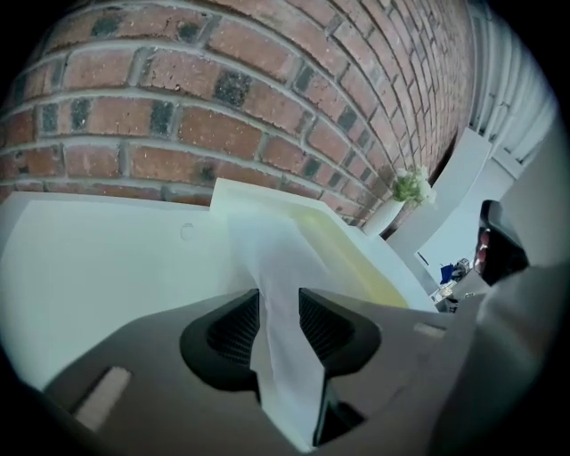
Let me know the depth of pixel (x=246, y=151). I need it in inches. 6.9 in
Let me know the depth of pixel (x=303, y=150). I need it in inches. 8.3 in
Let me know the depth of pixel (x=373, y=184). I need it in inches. 15.4 in
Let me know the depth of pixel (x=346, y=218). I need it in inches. 18.4 in
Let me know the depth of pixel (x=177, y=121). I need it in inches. 4.3 in
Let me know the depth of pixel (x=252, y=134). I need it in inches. 6.4 in
